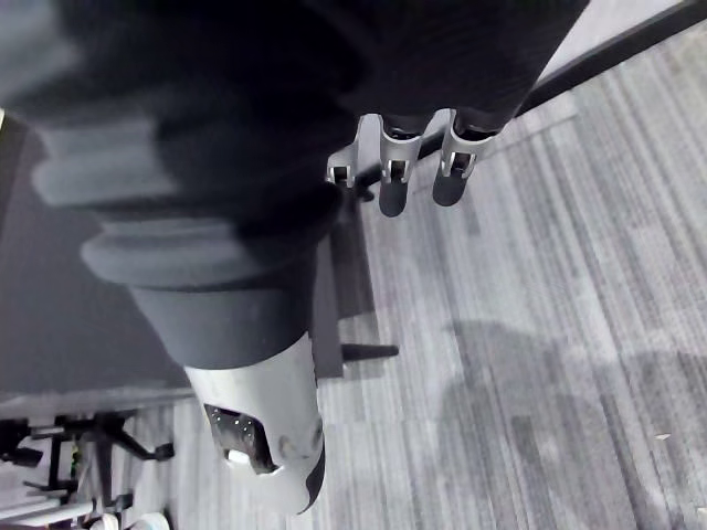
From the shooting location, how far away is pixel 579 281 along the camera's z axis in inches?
22.83

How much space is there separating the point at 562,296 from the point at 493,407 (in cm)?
23.6

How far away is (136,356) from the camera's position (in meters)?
0.285

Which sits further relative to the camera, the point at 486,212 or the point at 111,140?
the point at 486,212

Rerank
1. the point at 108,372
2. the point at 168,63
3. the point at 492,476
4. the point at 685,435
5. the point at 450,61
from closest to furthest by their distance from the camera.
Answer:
the point at 168,63, the point at 450,61, the point at 108,372, the point at 685,435, the point at 492,476

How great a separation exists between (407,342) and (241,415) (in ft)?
2.336

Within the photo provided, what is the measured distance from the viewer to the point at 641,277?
1.735 ft

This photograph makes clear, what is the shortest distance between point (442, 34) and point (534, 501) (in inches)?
27.62

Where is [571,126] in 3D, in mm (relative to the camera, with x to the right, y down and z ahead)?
(437, -291, 647)

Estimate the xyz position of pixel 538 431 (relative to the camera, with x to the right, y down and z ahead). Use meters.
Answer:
(0.327, 0.261, 0.565)

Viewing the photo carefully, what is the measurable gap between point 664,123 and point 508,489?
675 millimetres

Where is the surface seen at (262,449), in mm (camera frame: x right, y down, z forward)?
(-18, 38, 72)

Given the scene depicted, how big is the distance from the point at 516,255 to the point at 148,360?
63.1cm

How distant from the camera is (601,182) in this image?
23.41 inches

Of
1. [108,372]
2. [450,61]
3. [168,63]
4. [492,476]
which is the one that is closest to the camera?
[168,63]

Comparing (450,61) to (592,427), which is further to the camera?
(592,427)

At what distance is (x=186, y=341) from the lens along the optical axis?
0.194 feet

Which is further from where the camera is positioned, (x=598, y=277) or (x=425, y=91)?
(x=598, y=277)

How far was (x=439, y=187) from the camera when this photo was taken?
6.58 inches

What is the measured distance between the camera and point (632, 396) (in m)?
0.503

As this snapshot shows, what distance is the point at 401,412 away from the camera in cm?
71.9

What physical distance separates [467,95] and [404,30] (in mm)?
27

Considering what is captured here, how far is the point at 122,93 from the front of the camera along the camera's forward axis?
0.037 meters
